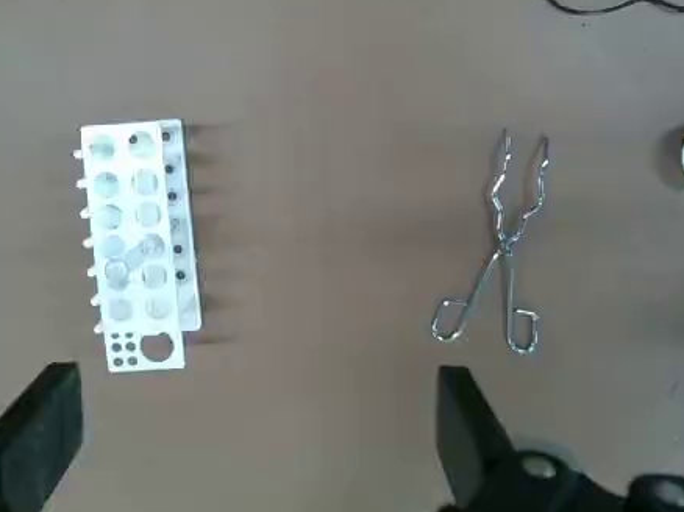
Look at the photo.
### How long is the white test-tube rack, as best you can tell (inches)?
about 8.7 in

